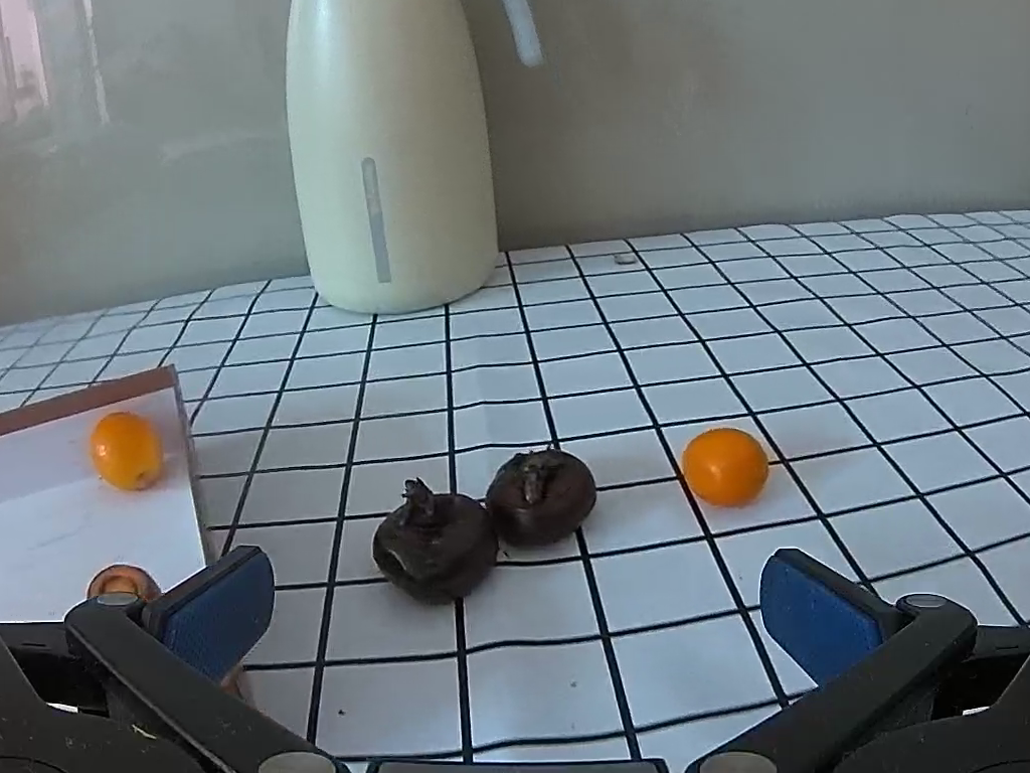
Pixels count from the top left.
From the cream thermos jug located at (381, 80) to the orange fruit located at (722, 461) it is 294 mm.
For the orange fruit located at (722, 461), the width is 33 mm.
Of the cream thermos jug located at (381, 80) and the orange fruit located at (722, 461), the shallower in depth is the orange fruit.
